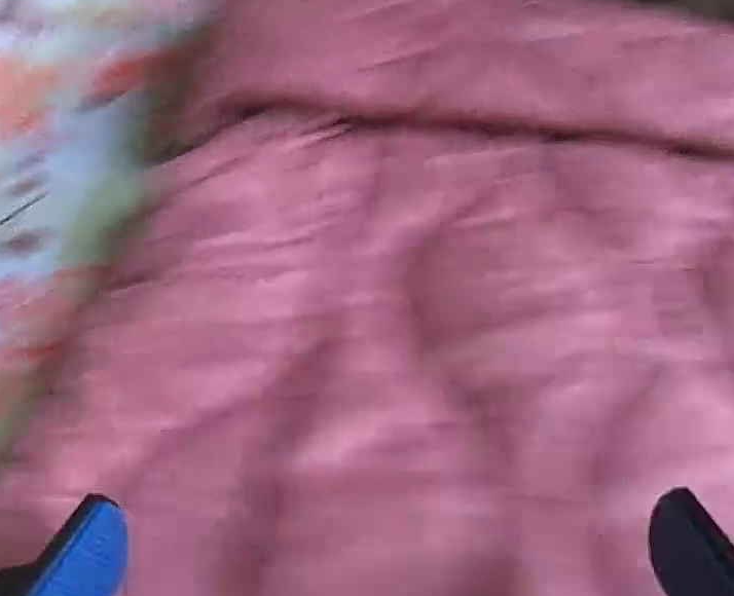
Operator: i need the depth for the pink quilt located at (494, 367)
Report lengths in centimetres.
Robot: about 17 cm
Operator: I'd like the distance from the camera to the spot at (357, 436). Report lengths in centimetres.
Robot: about 15 cm
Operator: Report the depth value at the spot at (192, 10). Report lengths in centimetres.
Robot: about 44 cm
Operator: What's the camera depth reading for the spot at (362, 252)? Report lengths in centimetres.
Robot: about 20 cm
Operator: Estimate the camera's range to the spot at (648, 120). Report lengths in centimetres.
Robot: about 25 cm
